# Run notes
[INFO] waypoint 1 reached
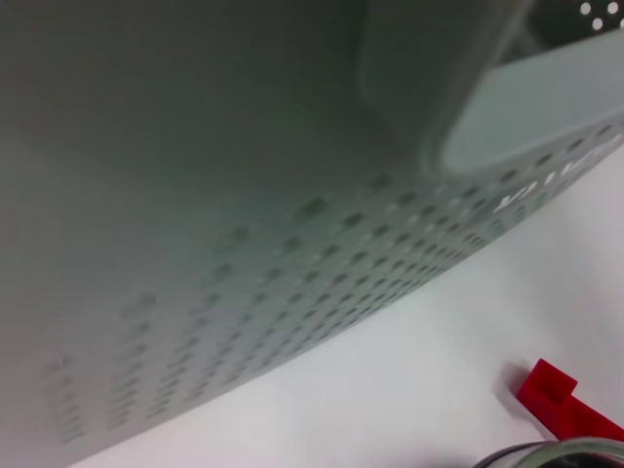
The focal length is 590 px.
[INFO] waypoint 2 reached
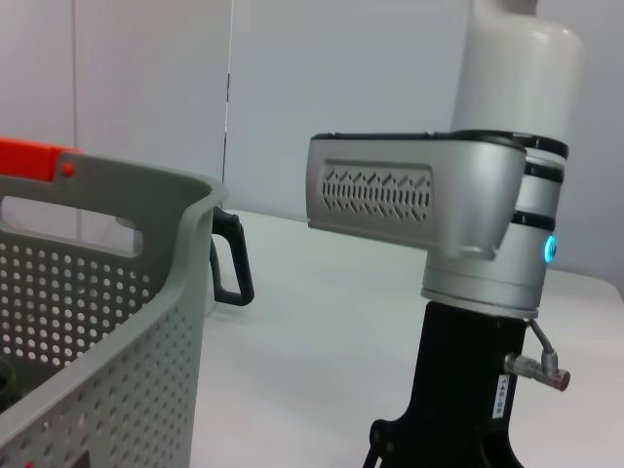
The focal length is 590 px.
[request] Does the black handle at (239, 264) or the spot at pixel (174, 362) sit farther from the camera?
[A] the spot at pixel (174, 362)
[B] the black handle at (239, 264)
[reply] [B]
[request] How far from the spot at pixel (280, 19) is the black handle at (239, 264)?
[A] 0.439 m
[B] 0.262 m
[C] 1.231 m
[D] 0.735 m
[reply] [A]
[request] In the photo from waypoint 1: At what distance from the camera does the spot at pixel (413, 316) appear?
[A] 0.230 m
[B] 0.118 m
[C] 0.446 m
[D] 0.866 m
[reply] [A]
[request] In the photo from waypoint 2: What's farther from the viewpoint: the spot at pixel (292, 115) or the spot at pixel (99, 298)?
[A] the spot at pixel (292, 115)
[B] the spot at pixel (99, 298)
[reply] [A]
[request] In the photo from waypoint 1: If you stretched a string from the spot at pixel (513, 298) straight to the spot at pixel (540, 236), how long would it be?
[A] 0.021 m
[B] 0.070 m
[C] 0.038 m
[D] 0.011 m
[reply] [C]
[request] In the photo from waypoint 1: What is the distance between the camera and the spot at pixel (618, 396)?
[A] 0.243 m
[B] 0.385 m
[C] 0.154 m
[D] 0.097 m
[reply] [A]
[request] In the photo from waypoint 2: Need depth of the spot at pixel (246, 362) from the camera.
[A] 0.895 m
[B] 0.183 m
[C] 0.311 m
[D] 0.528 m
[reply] [D]
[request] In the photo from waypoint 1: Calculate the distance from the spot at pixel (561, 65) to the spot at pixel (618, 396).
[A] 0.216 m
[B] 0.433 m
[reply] [A]
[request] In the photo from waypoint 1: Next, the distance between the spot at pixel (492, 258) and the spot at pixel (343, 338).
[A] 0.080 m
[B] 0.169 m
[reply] [A]
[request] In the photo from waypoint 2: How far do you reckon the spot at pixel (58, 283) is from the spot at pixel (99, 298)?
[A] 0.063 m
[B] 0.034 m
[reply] [B]
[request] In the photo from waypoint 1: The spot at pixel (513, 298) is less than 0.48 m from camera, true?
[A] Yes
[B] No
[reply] [A]
